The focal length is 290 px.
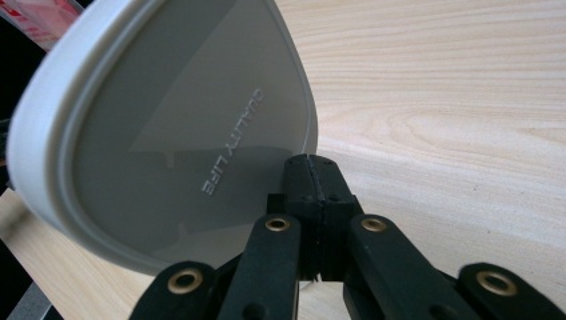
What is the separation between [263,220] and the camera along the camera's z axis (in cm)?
7.4

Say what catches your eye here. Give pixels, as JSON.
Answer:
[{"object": "lid", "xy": [167, 134]}]

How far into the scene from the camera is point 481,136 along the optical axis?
18.9 centimetres

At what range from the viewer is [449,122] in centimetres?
20.4

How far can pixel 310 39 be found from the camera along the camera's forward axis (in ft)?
1.06

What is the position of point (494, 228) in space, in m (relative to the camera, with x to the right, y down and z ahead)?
(0.118, 0.039, 0.161)

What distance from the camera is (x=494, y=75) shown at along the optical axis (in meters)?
0.21

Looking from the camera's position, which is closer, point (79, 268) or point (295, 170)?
point (295, 170)

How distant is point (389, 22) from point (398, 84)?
0.278ft

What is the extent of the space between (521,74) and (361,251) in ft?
0.70

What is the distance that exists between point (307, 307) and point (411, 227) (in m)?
0.08

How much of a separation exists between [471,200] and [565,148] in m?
0.06

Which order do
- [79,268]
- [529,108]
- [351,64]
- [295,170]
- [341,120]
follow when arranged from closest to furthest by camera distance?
[295,170], [529,108], [341,120], [351,64], [79,268]

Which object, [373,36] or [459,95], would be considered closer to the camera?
[459,95]

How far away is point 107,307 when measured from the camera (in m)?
0.26

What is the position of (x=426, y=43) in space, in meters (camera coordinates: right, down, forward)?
(0.124, -0.101, 0.249)

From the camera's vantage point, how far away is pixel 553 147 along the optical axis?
16.8 centimetres

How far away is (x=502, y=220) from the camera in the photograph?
0.528 ft
